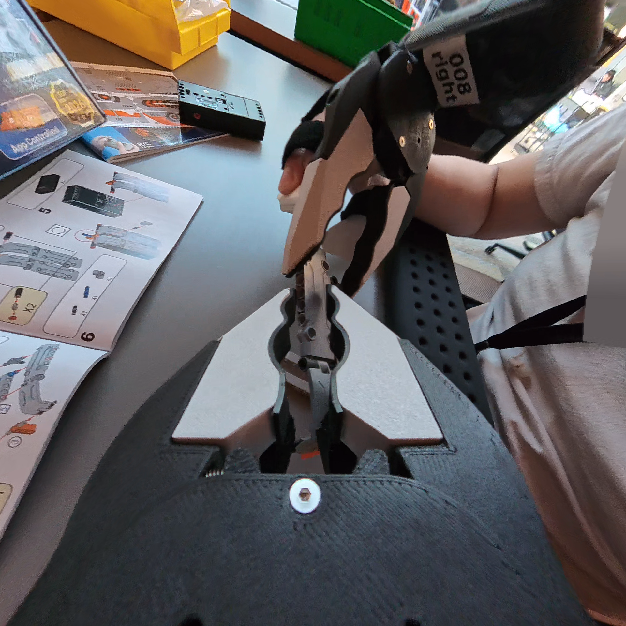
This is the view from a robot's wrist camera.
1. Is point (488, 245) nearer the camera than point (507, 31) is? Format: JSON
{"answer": false}
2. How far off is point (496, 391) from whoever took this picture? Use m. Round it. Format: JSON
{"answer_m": 0.26}
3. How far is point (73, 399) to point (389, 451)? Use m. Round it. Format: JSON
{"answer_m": 0.19}
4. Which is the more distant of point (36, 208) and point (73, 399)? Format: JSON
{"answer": "point (36, 208)"}
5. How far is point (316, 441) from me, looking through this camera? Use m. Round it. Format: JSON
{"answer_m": 0.11}
